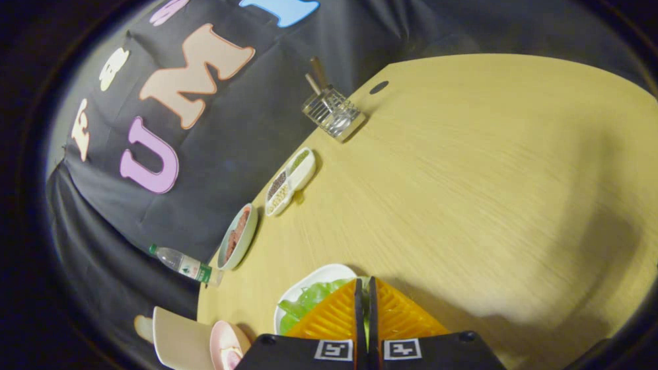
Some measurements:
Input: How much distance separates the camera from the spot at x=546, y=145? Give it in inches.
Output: 3.8
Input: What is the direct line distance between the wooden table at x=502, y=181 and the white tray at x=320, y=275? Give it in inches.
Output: 7.4
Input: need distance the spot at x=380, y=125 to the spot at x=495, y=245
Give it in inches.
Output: 11.1
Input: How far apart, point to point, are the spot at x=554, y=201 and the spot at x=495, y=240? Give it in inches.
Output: 2.0
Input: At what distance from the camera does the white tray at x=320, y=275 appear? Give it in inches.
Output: 7.7
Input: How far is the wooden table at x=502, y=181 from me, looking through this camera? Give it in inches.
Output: 4.7
